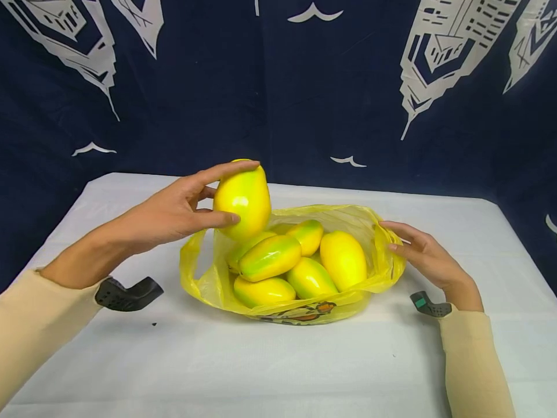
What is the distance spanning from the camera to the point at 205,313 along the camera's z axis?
47.3 centimetres

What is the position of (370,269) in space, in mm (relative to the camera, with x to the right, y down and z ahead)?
(171, 124, 497)

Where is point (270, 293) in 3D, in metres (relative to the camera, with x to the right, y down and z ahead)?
(-0.012, 0.154, 0.458)

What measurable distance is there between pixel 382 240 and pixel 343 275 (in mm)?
96

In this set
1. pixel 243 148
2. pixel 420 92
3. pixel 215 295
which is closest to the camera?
pixel 215 295

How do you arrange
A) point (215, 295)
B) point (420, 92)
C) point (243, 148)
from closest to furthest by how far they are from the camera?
point (215, 295)
point (420, 92)
point (243, 148)

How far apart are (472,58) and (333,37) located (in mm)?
227

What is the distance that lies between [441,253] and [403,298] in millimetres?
133

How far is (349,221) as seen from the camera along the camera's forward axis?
0.52 meters

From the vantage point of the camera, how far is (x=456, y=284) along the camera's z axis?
0.40 meters

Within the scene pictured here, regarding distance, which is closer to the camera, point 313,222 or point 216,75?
point 216,75

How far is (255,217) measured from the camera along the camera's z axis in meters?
0.32

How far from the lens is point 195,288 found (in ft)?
1.29

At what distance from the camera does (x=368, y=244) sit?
0.53 metres

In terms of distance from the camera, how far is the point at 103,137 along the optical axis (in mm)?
626

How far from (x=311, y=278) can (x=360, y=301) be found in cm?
9.0

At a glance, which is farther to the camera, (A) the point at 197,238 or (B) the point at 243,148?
(B) the point at 243,148

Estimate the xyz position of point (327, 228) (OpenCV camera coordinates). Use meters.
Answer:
(0.104, 0.046, 0.577)

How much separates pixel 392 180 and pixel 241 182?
471 mm

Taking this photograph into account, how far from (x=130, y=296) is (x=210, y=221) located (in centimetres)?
11.6

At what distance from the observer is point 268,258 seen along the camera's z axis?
43.4cm

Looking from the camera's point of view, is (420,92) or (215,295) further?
(420,92)

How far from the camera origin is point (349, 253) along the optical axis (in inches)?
18.93
